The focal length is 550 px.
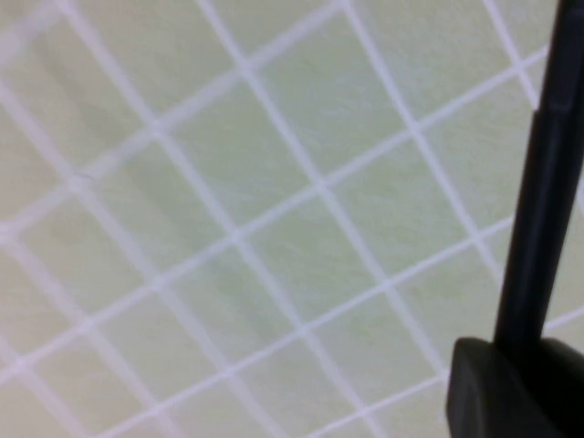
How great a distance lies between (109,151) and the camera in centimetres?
20.0

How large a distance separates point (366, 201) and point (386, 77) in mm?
46

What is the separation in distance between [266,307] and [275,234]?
0.035m

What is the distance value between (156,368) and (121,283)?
0.045m

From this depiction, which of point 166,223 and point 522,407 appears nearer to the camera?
point 522,407

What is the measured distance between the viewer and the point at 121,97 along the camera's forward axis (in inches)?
7.51

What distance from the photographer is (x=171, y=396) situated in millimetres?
252

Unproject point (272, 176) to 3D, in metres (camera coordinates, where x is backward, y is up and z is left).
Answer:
(-0.203, 0.018, 0.004)

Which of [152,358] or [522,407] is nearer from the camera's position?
[522,407]

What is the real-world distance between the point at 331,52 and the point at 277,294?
0.098 m

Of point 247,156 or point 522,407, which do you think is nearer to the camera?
point 522,407

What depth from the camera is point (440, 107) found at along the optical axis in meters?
0.190

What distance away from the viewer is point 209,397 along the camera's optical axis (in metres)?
0.252

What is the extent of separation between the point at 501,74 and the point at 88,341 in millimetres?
195

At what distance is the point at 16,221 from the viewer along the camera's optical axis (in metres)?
0.215

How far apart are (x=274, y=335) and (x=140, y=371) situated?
64 millimetres

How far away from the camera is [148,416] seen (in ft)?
0.844

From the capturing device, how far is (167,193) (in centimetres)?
20.7

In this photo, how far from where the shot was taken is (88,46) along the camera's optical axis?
0.183 metres

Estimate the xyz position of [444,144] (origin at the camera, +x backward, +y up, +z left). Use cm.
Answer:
(-19.6, 2.9, -5.7)

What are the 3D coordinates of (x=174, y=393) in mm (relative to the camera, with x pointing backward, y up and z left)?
(-251, -77, 50)
